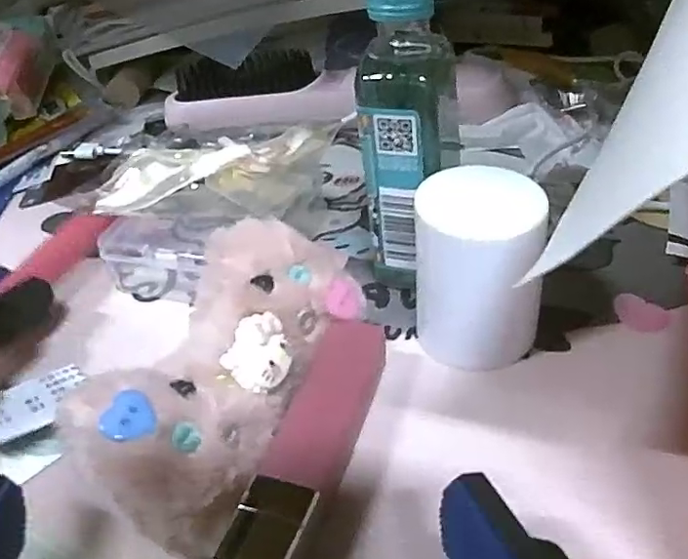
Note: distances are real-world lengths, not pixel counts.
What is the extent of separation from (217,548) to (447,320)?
0.092 m

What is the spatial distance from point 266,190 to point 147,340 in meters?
0.070

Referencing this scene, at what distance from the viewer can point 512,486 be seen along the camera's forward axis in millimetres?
151

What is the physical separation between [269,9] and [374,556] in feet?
0.982

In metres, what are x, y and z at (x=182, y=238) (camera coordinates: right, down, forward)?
(-0.058, -0.015, 0.211)

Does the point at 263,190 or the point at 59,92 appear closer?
the point at 263,190

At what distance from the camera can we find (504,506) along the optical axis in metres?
0.101

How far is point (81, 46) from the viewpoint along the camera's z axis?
393mm

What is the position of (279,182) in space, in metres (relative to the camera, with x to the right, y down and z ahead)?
(-0.023, -0.035, 0.212)

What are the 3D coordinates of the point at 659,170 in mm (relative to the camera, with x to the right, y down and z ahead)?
(45, -16, 75)

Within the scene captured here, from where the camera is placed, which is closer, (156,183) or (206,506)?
(206,506)

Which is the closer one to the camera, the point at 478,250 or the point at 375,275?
the point at 478,250

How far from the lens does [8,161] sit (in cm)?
33.9

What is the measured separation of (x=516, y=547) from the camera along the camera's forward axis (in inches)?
3.46

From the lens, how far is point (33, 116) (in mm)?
397

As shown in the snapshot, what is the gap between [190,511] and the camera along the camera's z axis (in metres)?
0.129

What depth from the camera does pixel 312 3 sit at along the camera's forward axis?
0.319 metres

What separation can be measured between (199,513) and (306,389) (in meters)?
0.046

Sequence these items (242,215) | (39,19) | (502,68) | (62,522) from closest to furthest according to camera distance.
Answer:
(62,522)
(242,215)
(502,68)
(39,19)

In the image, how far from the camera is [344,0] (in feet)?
1.030

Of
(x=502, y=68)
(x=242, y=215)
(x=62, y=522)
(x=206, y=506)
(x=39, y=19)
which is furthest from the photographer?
(x=39, y=19)

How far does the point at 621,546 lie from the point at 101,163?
0.330 m

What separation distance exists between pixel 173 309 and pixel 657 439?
0.583 feet
